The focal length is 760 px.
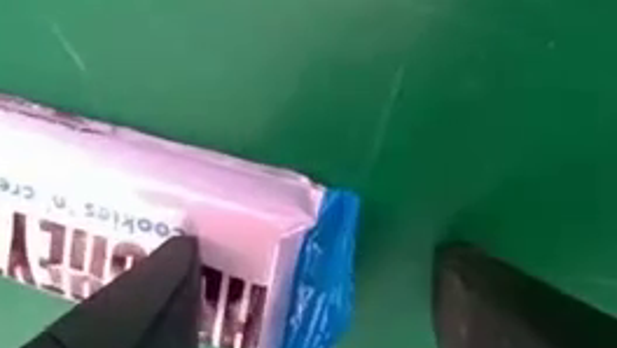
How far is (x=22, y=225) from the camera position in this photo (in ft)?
0.373

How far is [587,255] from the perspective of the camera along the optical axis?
0.098 metres

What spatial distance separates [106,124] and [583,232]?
0.216 feet

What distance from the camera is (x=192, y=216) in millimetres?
105

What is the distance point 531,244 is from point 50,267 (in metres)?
0.070

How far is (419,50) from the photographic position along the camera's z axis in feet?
0.310

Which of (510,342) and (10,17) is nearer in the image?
(510,342)

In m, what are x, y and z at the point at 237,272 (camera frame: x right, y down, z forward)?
(-0.010, 0.014, 0.105)

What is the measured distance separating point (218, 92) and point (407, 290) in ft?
0.123

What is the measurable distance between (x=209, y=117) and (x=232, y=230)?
0.052ft

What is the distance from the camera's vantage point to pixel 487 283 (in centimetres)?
9.0

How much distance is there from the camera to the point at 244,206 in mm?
103

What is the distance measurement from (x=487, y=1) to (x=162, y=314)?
0.052m

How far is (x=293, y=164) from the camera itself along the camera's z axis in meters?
0.104

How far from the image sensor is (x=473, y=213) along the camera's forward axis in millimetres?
100

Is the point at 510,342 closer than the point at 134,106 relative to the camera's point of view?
Yes

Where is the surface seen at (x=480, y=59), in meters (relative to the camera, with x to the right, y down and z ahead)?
(0.020, -0.014, 0.093)

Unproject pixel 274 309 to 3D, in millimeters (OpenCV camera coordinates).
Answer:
(-5, 19, 106)

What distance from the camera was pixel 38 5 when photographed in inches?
4.13
